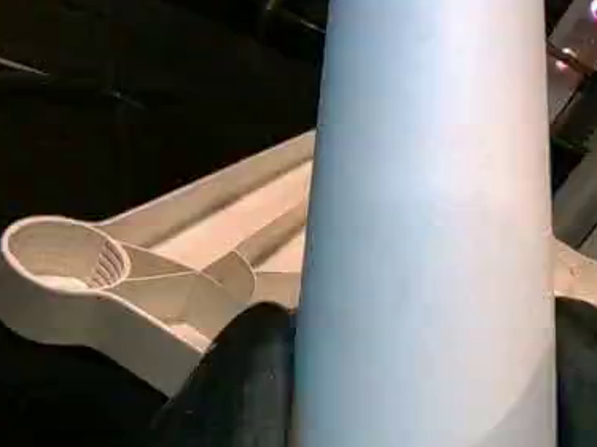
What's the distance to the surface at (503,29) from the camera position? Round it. 0.10m
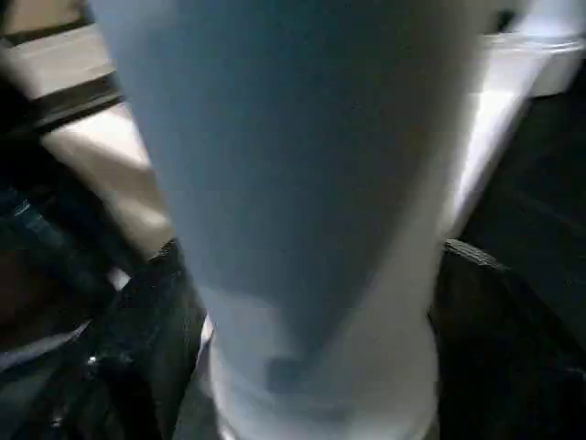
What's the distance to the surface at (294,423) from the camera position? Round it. 0.07m
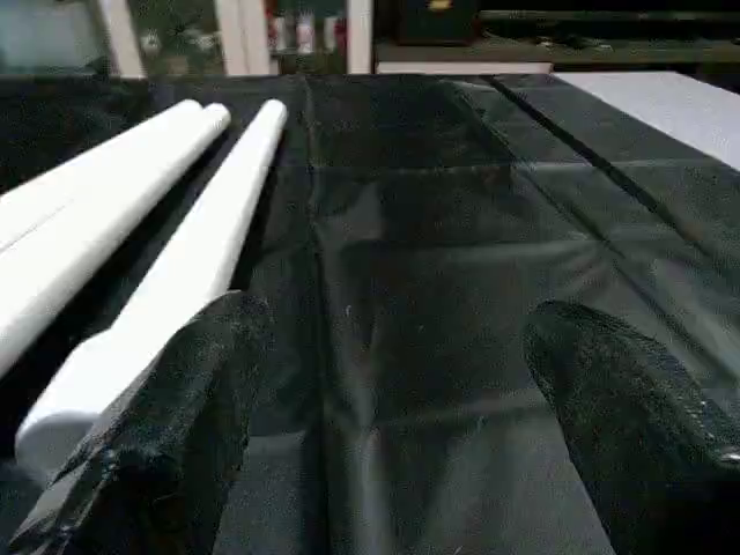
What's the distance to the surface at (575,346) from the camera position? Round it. 0.08m
